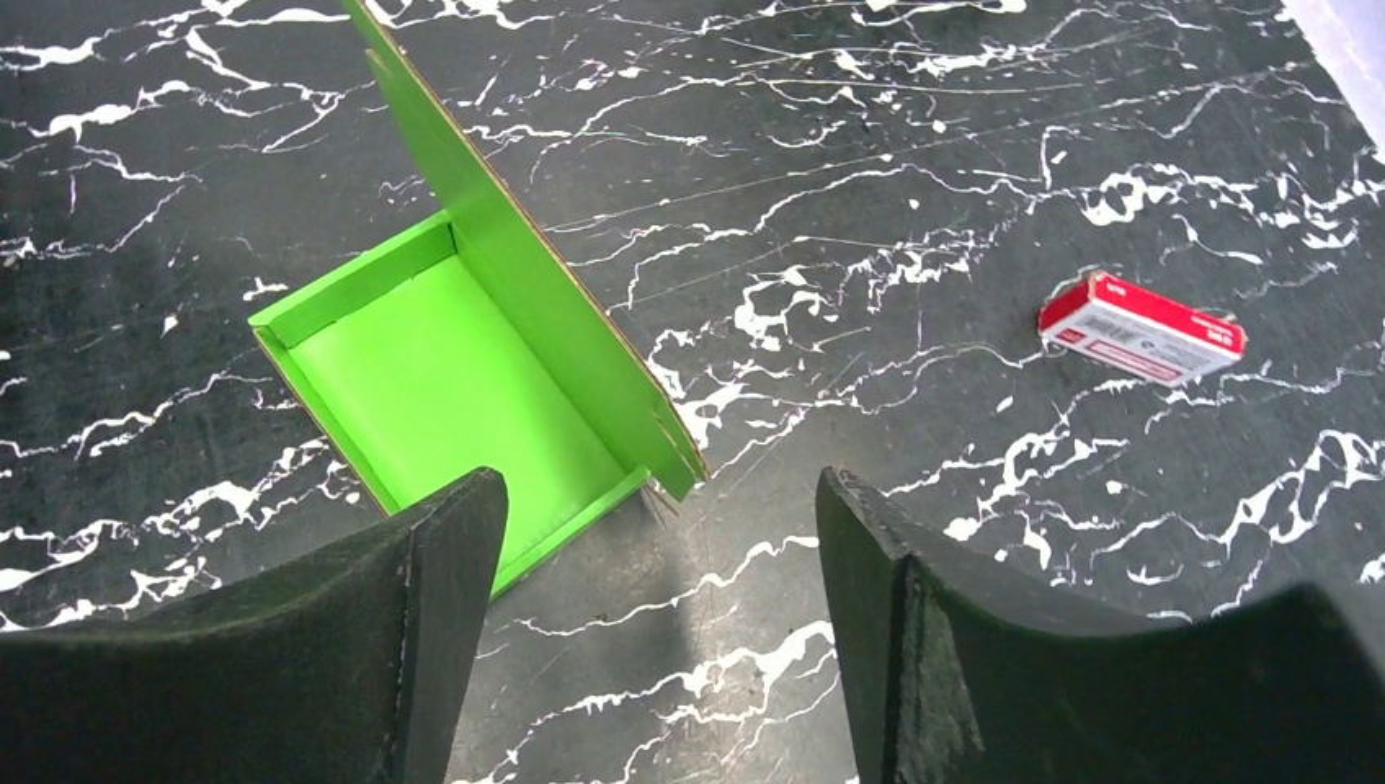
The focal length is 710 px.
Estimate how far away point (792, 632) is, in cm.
26.9
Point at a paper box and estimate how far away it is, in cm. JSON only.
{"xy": [454, 358], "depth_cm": 27.6}
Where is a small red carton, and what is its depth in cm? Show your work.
Position in the image: (1122, 325)
Opposite edges: (1055, 299), (1228, 364)
Apparent span = √((1228 - 1055)² + (364 - 299)²) = 185 px
True span ≈ 7.4 cm
Distance = focal length × true span / apparent span = 710 × 7.4 / 185 = 28.4 cm
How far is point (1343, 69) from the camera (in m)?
0.407
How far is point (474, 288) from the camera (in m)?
0.285
